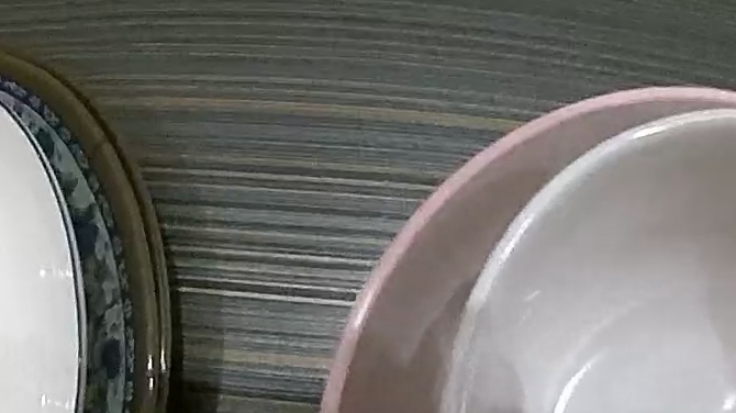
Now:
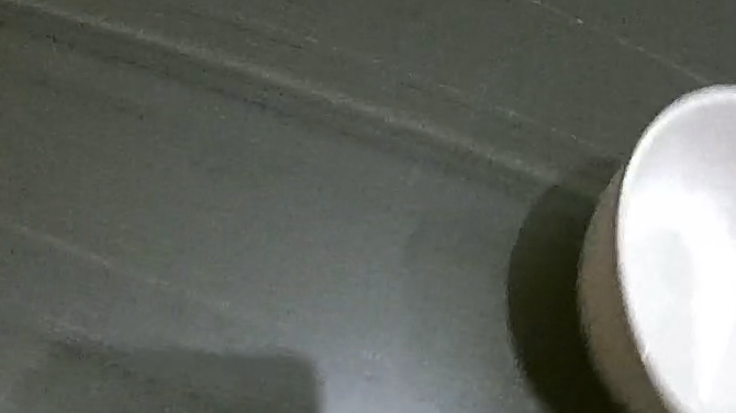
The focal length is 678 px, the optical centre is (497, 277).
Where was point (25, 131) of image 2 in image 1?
out of view
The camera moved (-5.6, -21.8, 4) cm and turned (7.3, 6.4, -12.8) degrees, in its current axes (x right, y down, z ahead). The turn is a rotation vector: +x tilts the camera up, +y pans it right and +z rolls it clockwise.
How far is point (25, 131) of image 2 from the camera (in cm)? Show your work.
In image 1: out of view, so can't triangulate
Estimated depth ≈ 17.3 cm
